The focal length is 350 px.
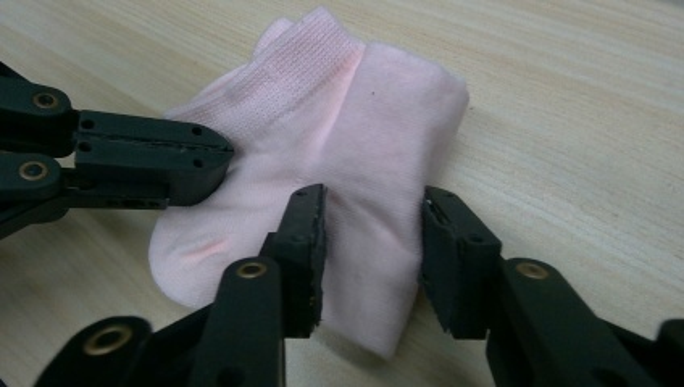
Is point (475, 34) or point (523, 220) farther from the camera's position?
point (475, 34)

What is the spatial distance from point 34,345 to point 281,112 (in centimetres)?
11.9

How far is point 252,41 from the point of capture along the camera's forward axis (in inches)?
5.86

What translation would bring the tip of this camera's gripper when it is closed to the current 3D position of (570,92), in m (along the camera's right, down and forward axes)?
(0.070, -0.041, 0.008)

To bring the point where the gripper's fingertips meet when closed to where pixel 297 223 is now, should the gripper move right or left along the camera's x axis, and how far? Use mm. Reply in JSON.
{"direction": "left", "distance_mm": 18}

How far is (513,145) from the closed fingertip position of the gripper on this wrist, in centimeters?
5.4

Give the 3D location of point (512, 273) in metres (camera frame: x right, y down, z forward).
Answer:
(0.030, 0.014, 0.061)

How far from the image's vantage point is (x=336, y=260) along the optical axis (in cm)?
9.2

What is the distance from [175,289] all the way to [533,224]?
10.6 cm

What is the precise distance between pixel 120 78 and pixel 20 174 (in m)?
0.091

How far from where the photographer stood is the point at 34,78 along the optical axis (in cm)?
16.2

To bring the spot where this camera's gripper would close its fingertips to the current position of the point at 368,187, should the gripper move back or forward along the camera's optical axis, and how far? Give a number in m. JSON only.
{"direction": "back", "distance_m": 0.023}

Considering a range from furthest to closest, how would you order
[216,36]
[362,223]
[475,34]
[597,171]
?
[216,36] → [475,34] → [597,171] → [362,223]

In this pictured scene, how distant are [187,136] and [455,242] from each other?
8.1 centimetres

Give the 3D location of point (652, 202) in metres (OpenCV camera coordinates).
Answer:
(0.094, 0.003, 0.105)

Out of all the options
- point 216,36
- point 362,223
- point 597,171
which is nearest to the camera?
point 362,223

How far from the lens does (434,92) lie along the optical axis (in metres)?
0.086

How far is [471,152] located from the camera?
11.9cm

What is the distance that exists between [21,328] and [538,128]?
19.2 cm

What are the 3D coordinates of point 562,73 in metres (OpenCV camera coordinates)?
(0.078, -0.042, 0.123)

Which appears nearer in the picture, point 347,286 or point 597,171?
point 347,286

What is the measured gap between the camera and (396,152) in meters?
0.088

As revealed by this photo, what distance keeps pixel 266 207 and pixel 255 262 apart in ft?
0.117

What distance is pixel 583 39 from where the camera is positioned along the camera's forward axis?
0.411 feet

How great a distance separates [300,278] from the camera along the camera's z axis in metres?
0.066

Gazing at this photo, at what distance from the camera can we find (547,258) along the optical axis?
0.343 ft

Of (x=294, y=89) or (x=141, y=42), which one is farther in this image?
(x=141, y=42)
